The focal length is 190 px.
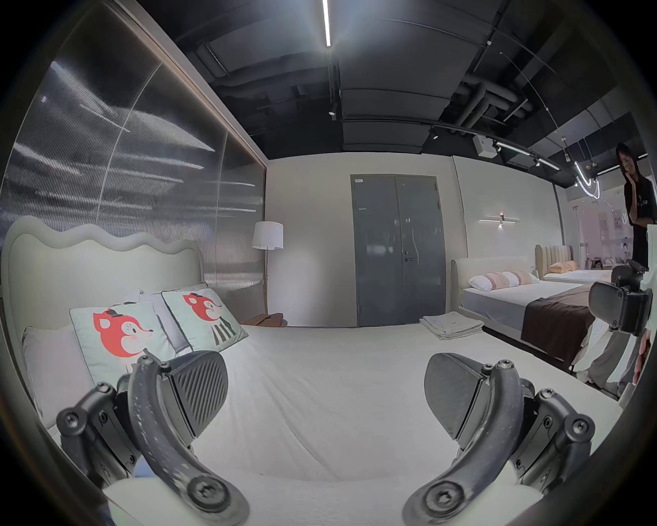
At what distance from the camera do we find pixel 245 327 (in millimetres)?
1257

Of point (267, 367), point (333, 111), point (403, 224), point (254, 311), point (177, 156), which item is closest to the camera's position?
point (267, 367)

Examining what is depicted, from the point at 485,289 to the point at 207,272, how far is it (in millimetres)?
3258

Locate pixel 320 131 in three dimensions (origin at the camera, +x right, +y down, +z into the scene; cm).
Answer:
(-15.3, -228.9, 290.3)

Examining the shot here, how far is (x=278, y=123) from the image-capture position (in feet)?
9.702

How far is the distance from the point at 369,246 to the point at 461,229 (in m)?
1.624

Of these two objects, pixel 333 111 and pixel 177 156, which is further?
pixel 333 111

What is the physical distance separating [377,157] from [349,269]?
189.1 centimetres

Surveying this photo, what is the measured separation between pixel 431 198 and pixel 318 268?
2.125 meters

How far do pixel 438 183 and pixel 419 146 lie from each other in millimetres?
692

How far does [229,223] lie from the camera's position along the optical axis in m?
1.943

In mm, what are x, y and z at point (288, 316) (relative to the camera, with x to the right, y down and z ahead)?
(-614, 821, 2855)

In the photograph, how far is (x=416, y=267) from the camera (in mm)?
2751

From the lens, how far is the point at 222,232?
5.938 ft

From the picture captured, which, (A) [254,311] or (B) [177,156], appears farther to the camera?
(A) [254,311]

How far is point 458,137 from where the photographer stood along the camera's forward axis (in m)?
2.717

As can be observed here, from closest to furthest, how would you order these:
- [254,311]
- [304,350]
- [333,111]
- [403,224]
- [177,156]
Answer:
[304,350] < [177,156] < [333,111] < [254,311] < [403,224]

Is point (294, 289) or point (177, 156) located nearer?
point (177, 156)

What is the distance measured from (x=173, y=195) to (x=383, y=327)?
1786 millimetres

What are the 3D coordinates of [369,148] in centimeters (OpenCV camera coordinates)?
(64.2, -183.8, 275.6)

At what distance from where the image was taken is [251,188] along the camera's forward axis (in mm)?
2477

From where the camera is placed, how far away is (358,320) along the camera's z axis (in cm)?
279.6

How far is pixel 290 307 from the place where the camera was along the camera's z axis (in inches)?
112.43
